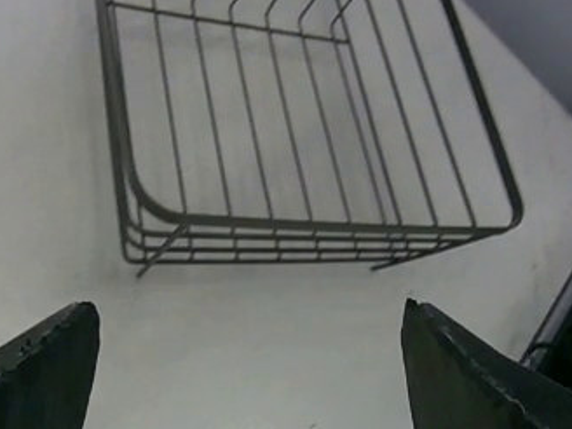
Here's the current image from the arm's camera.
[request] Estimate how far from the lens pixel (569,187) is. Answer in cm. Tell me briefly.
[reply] Pixel (569,187) appears at a camera distance of 65.5cm.
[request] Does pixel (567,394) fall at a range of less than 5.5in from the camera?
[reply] yes
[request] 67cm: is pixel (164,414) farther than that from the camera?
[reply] no
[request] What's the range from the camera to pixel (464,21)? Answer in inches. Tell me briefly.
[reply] The distance between the lens and pixel (464,21) is 27.7in.
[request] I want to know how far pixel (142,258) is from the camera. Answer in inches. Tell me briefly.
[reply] From the lens, pixel (142,258) is about 16.2in away.
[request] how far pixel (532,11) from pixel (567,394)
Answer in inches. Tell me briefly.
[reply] The straight-line distance between pixel (532,11) and pixel (567,394) is 27.8in.
